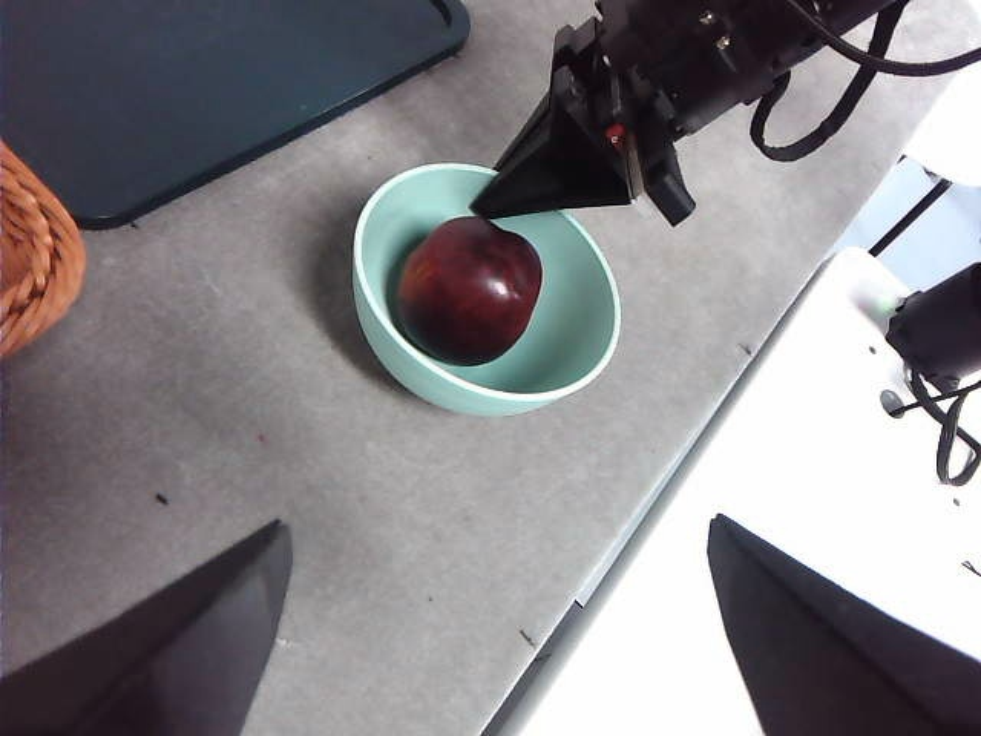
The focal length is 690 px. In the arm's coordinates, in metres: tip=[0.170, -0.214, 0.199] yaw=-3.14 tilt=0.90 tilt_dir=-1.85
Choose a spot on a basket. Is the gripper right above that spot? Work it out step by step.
Basket: at (42, 252)
Spot straight below the gripper: (353, 654)
Offset right in the image ≈ -0.122 m
Offset up in the image ≈ 0.108 m
Image right, in the arm's axes = (cos(yaw), sin(yaw)) = (cos(-3.14), sin(-3.14)) = (-1.000, -0.002)
Image up, in the arm's axes = (-sin(yaw), cos(yaw)) = (0.002, -1.000)
Move = offset right * image right + offset up * image up = -0.122 * (-1.000, -0.002) + 0.108 * (0.002, -1.000) = (0.122, -0.108) m
Goal = tip + move = (0.170, -0.214) + (0.122, -0.108) = (0.292, -0.322) m
Length of the move = sqrt(0.122^2 + (-0.108)^2) = 0.163 m
Lined up (within 0.02 m)? 0.163 >= 0.02, so no
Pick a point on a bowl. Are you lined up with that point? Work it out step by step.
Bowl: at (567, 344)
Spot straight below the gripper: (353, 654)
Offset right in the image ≈ 0.080 m
Offset up in the image ≈ 0.134 m
Image right, in the arm's axes = (cos(yaw), sin(yaw)) = (cos(-3.14), sin(-3.14)) = (-1.000, -0.002)
Image up, in the arm's axes = (-sin(yaw), cos(yaw)) = (0.002, -1.000)
Move = offset right * image right + offset up * image up = 0.080 * (-1.000, -0.002) + 0.134 * (0.002, -1.000) = (-0.080, -0.134) m
Goal = tip + move = (0.170, -0.214) + (-0.080, -0.134) = (0.090, -0.348) m
Length of the move = sqrt((-0.080)^2 + (-0.134)^2) = 0.156 m
Lined up (within 0.02 m)? 0.156 >= 0.02, so no
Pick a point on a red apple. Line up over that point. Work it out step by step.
Red apple: at (471, 279)
Spot straight below the gripper: (353, 654)
Offset right in the image ≈ 0.024 m
Offset up in the image ≈ 0.137 m
Image right, in the arm's axes = (cos(yaw), sin(yaw)) = (cos(-3.14), sin(-3.14)) = (-1.000, -0.002)
Image up, in the arm's axes = (-sin(yaw), cos(yaw)) = (0.002, -1.000)
Move = offset right * image right + offset up * image up = 0.024 * (-1.000, -0.002) + 0.137 * (0.002, -1.000) = (-0.024, -0.137) m
Goal = tip + move = (0.170, -0.214) + (-0.024, -0.137) = (0.146, -0.351) m
Length of the move = sqrt((-0.024)^2 + (-0.137)^2) = 0.139 m
Lined up before the move (within 0.02 m)? 0.139 >= 0.02, so no
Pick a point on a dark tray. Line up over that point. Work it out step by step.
Dark tray: at (134, 100)
Spot straight below the gripper: (353, 654)
Offset right in the image ≈ -0.127 m
Offset up in the image ≈ 0.230 m
Image right, in the arm's axes = (cos(yaw), sin(yaw)) = (cos(-3.14), sin(-3.14)) = (-1.000, -0.002)
Image up, in the arm's axes = (-sin(yaw), cos(yaw)) = (0.002, -1.000)
Move = offset right * image right + offset up * image up = -0.127 * (-1.000, -0.002) + 0.230 * (0.002, -1.000) = (0.127, -0.230) m
Goal = tip + move = (0.170, -0.214) + (0.127, -0.230) = (0.297, -0.444) m
Length of the move = sqrt(0.127^2 + (-0.230)^2) = 0.263 m
Lined up before the move (within 0.02 m)? 0.263 >= 0.02, so no
